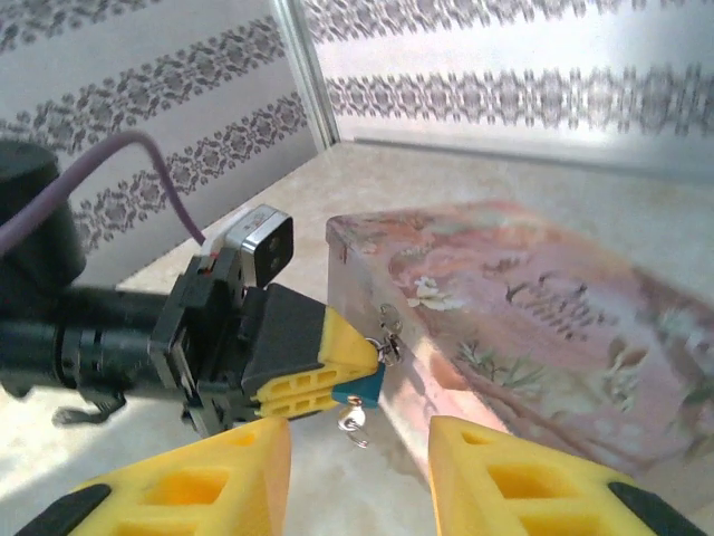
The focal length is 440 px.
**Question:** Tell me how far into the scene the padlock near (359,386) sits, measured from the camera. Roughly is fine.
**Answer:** ~228mm.

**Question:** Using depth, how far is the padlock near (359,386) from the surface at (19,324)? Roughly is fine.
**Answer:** ~167mm.

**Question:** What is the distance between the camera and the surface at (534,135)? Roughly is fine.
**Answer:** ~613mm.

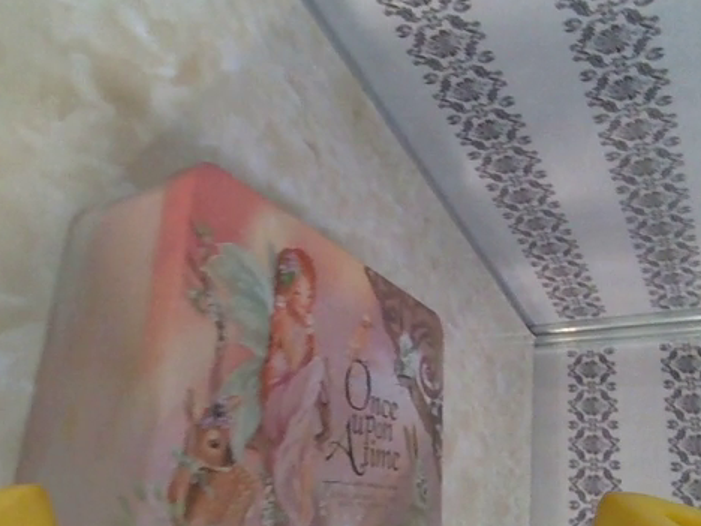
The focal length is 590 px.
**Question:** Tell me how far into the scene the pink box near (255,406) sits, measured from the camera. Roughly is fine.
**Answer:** ~240mm.

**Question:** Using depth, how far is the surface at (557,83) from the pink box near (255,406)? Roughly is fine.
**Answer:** ~481mm.

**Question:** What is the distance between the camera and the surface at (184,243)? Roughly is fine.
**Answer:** ~223mm.

